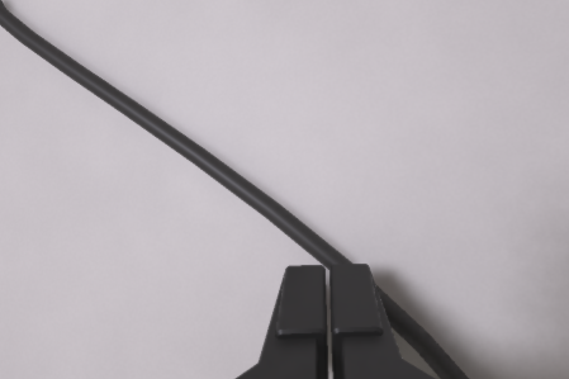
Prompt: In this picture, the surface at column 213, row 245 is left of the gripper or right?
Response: left

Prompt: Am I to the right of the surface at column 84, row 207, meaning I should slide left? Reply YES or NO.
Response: YES.

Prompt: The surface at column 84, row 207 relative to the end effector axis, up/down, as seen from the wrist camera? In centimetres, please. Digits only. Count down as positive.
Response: -1.2

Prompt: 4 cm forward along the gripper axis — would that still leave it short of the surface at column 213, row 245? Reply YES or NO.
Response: NO.

